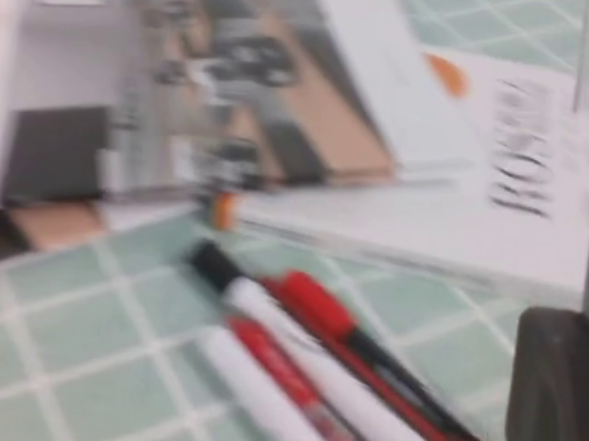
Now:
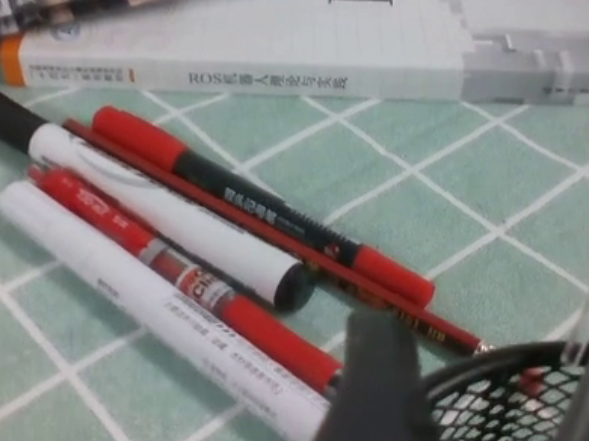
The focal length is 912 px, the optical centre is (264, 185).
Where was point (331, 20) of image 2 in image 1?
[489, 223]
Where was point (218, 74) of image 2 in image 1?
[388, 256]
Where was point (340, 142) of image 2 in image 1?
[479, 337]
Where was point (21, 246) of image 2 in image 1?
[212, 380]
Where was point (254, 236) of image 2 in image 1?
[399, 416]
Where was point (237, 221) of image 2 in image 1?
[387, 399]
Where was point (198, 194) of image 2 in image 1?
[357, 365]
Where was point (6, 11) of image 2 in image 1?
[233, 177]
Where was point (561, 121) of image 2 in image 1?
out of view
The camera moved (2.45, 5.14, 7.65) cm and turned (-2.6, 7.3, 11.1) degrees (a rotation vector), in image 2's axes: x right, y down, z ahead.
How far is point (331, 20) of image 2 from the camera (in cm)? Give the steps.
Same point in image 1: (489, 223)
Lens distortion: small
Corrected for the turn = (489, 223) rotated by (2.6, -7.3, -11.1) degrees = (369, 149)
Shift in y = 149 - 20 = 129 px
Pixels from centre = 149 - 185 = -36 px
Depth = (focal length * move down - pixels from centre * move ahead) / shift = (912 * 5.14 - (-36) * 7.65) / 129 = (4687.68 - (-275.4)) / 129 = 4963.08 / 129 = 38.5 cm
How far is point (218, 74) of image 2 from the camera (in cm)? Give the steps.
Same point in image 1: (388, 256)
Lens distortion: small
Corrected for the turn = (388, 256) rotated by (2.6, -7.3, -11.1) degrees = (279, 200)
Shift in y = 200 - 74 = 126 px
Pixels from centre = 200 - 185 = 15 px
Depth = (focal length * move down - pixels from centre * move ahead) / shift = (912 * 5.14 - 15 * 7.65) / 126 = (4687.68 - 114.75) / 126 = 4572.93 / 126 = 36.3 cm
